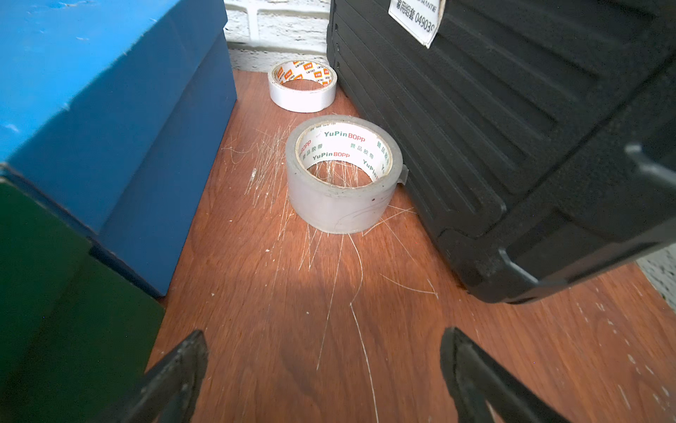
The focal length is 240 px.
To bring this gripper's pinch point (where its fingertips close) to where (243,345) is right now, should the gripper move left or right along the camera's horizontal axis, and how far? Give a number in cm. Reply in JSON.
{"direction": "left", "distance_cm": 5.4}

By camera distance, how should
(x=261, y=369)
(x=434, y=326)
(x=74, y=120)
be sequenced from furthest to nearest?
1. (x=434, y=326)
2. (x=261, y=369)
3. (x=74, y=120)

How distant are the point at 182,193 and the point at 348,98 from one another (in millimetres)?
235

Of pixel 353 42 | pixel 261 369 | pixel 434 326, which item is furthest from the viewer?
pixel 353 42

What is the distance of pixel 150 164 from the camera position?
0.138 metres

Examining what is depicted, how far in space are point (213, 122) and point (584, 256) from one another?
27.6 cm

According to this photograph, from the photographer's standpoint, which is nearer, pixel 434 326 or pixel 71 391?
pixel 71 391

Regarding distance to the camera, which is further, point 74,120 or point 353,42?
point 353,42

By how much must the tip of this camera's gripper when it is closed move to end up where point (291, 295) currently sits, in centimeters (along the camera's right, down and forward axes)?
(-2.7, 0.6, 7.3)

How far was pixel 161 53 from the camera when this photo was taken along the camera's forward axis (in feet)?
0.462

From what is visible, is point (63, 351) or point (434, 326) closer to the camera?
point (63, 351)

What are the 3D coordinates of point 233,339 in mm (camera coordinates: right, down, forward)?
(-60, 77, 150)

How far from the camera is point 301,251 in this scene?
0.187m

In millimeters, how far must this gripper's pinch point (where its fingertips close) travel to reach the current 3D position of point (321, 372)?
63

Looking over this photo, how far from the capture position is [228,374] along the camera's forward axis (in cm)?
13.9

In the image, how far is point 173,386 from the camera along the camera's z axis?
0.068 m

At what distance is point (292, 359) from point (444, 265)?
0.131 m

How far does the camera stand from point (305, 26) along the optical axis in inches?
13.88

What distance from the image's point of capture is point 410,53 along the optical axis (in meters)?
0.179

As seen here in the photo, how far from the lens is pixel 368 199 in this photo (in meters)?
0.171

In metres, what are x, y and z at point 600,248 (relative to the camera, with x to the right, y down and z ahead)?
(0.111, 0.015, 0.097)

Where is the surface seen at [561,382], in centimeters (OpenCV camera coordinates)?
(14.8, 10.2, 15.0)

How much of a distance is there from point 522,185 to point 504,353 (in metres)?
0.110

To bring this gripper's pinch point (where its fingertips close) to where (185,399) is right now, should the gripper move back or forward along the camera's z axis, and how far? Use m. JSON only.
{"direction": "back", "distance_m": 0.020}

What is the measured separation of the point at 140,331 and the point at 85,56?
133 millimetres

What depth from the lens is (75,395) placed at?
3.88 inches

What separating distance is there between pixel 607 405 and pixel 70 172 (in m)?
0.301
